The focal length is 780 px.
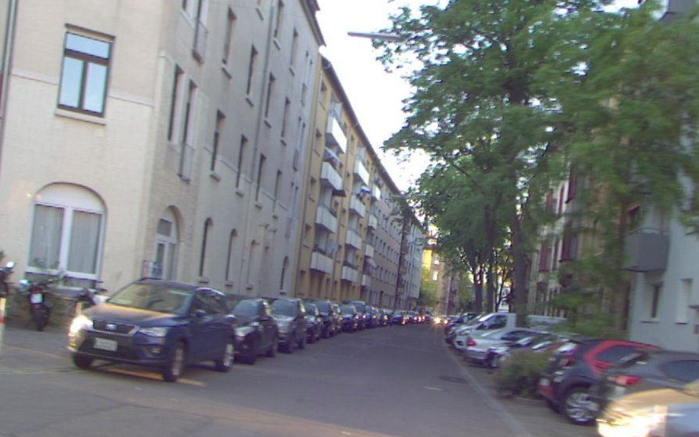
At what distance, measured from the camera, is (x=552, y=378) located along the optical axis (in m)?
13.5

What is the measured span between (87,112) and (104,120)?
47 cm

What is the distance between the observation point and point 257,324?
1702 centimetres

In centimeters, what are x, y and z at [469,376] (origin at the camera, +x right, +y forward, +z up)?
(354, 2256, -451)

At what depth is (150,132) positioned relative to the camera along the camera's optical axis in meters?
20.5

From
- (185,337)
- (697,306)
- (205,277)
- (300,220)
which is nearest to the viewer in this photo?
(185,337)

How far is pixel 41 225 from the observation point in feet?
64.2

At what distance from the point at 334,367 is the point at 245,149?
13.9 meters

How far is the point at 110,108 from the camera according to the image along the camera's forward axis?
20137 mm

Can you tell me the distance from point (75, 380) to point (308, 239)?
120ft

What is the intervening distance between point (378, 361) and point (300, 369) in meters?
6.12

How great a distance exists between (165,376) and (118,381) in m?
0.93

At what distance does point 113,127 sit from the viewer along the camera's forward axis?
66.1ft

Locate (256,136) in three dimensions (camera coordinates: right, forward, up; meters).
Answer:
(-3.85, 32.92, 3.23)

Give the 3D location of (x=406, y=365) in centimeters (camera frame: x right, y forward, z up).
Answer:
(179, 2370, -439)

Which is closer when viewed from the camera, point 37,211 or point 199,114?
point 37,211

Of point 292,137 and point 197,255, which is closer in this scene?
point 197,255

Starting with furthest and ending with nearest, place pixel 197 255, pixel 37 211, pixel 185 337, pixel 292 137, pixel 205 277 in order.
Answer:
pixel 292 137 > pixel 205 277 > pixel 197 255 > pixel 37 211 > pixel 185 337

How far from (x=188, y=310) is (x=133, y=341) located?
1421 mm

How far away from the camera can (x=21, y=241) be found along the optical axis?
19012 millimetres

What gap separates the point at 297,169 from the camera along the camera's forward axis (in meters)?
42.2

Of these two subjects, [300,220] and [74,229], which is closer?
[74,229]

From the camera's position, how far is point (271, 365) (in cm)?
1792
